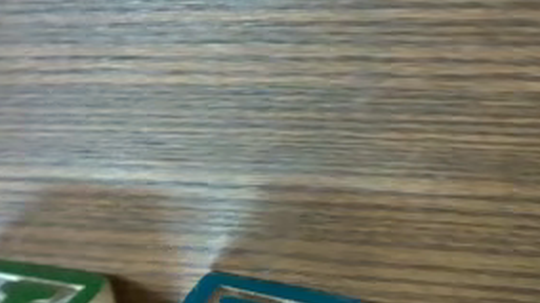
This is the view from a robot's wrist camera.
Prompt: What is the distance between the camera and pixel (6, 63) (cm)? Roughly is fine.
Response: 11 cm

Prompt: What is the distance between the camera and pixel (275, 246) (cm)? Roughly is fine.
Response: 11 cm

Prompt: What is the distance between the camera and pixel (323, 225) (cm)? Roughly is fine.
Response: 10 cm

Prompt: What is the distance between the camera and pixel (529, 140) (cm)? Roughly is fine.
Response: 8 cm

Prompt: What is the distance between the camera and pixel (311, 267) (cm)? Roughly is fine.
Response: 10 cm

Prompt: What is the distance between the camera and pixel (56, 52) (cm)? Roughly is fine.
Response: 10 cm

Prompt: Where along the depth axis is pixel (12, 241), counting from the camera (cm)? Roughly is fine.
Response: 13 cm

